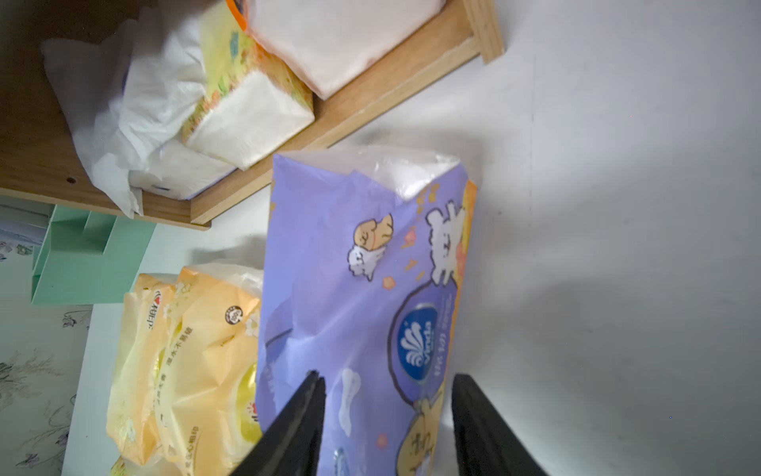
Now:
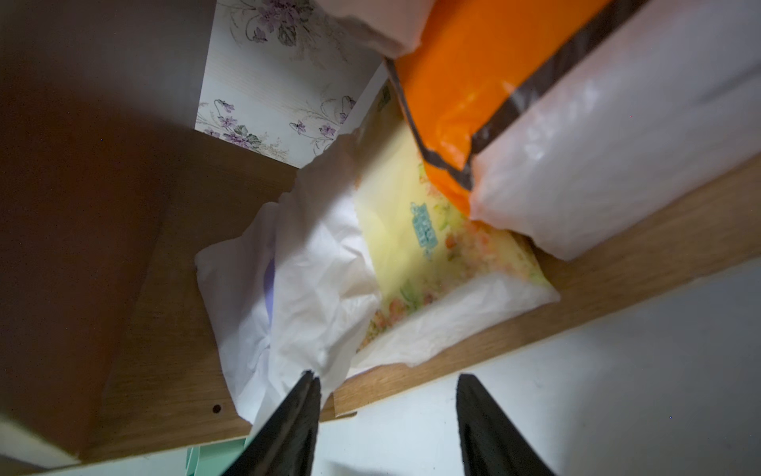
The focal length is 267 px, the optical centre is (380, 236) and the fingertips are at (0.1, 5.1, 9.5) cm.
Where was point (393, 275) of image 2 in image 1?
[215, 75]
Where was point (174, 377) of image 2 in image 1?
[21, 142]
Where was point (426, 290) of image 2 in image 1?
[229, 82]
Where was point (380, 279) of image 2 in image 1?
[208, 78]
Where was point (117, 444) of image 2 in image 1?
out of view
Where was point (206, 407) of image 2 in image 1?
[59, 175]
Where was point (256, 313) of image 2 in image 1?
[113, 107]
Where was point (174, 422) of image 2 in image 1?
[24, 174]
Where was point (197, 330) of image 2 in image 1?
[47, 113]
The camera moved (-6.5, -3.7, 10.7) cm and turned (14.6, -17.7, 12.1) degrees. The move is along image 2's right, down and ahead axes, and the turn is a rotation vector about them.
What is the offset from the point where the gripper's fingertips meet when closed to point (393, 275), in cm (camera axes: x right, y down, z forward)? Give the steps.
Same point in image 1: (215, 75)
Lens distortion: small
Without the rotation = (215, 75) rotated by (-14.6, 17.7, -12.1) degrees = (306, 192)
Parallax in x = 306 - 393 = -87 px
Pixels from centre = 306 - 380 = -74 px
Depth = (focal length · move right - pixels from centre · move ahead) / parallax = (267 · (-6.5) - (-74) · 10.7) / (-87) = (-1735.5 - (-791.8)) / (-87) = -943.7 / (-87) = 10.8 cm
Right of the camera = (x - centre x) · depth / focal length = (393 - 380) · 10.8 / 267 = 0.5 cm
Down from the camera = (y - centre y) · depth / focal length = (275 - 236) · 10.8 / 267 = 1.6 cm
From the fingertips = (right, down, depth) - fingertips = (0.5, 1.6, 10.8) - (0.1, 5.1, 9.5) = (0.4, -3.5, 1.3) cm
Would closing now pinch that exact spot? no
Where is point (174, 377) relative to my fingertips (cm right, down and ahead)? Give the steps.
Same point in image 1: (21, 142)
Lens distortion: small, but non-square pixels can throw off triangulation
Depth by eye ≈ 16.9 cm
Right of the camera ≈ -13.1 cm
Down from the camera ≈ 8.3 cm
From the fingertips = (right, down, depth) - fingertips = (-13.1, 8.3, 16.9) - (0.1, 5.1, 9.5) = (-13.2, 3.2, 7.4) cm
Would closing now pinch that exact spot? no
